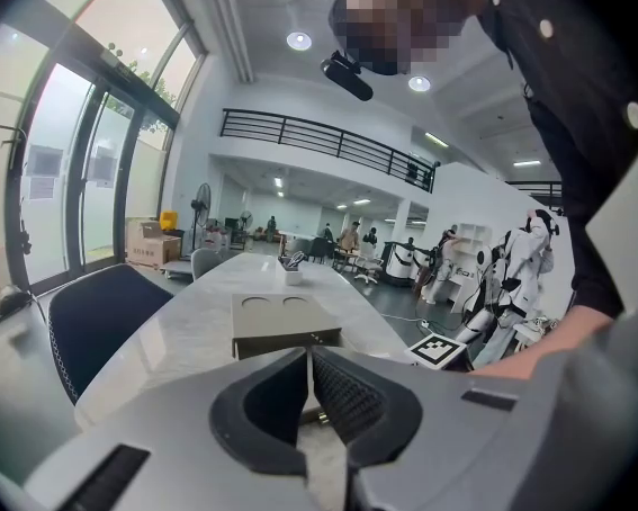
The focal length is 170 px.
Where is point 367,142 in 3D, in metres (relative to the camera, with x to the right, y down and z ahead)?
(1.269, -2.885, 3.850)

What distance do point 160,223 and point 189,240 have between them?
0.69 meters

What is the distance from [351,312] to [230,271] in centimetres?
54.5

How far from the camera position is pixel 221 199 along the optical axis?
4630 millimetres

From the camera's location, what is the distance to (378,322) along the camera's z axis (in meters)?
0.53

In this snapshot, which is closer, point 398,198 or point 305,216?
point 398,198

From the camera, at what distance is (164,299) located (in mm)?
391

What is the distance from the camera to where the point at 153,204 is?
217.1cm

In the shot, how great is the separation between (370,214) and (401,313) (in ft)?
14.50

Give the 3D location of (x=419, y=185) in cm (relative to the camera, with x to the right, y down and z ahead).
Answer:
(289.6, -202.5, 437.9)

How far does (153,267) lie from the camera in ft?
5.72

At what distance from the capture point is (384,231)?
20.988 feet

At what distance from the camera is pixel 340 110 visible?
360.2 cm

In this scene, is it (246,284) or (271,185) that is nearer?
(246,284)

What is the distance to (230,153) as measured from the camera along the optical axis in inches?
129.91

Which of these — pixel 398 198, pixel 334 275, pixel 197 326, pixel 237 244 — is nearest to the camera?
pixel 197 326

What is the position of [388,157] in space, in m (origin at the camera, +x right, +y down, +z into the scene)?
(1.875, -2.607, 4.033)

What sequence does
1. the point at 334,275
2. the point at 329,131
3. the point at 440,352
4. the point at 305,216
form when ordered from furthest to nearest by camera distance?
the point at 305,216, the point at 329,131, the point at 334,275, the point at 440,352

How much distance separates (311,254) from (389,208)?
4119mm

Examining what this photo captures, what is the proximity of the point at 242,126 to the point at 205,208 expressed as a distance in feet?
8.07

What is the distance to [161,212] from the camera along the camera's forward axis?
2.35 meters

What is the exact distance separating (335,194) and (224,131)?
150.65 inches

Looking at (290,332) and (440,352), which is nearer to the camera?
(440,352)
